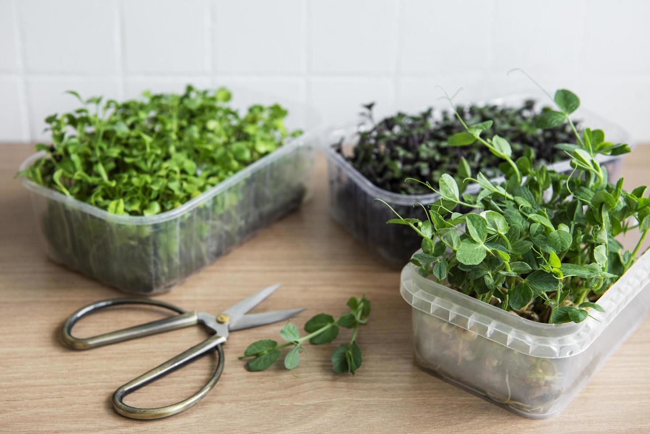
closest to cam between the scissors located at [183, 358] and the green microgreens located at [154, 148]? The closer one is the scissors.
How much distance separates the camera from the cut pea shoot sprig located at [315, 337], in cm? Somewhere near 49.5 cm.
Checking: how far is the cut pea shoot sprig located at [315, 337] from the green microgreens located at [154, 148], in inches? Approximately 5.9 in.
